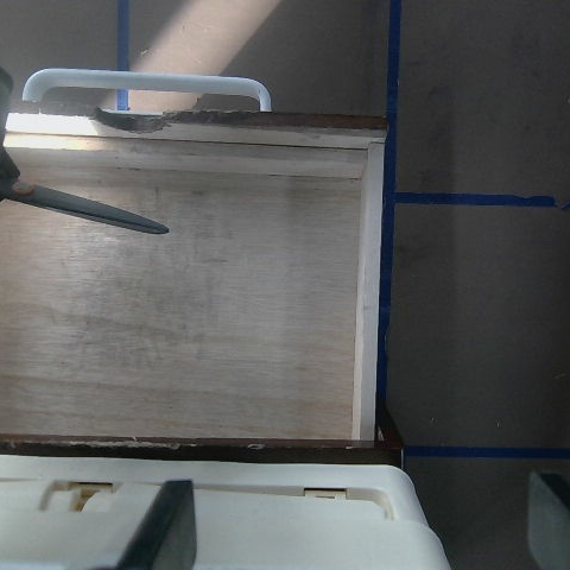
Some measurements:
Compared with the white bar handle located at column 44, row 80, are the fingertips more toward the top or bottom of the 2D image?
bottom
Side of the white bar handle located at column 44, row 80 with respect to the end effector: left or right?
left
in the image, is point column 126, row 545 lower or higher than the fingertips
lower
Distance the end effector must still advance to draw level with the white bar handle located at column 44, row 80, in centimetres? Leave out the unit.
22.1
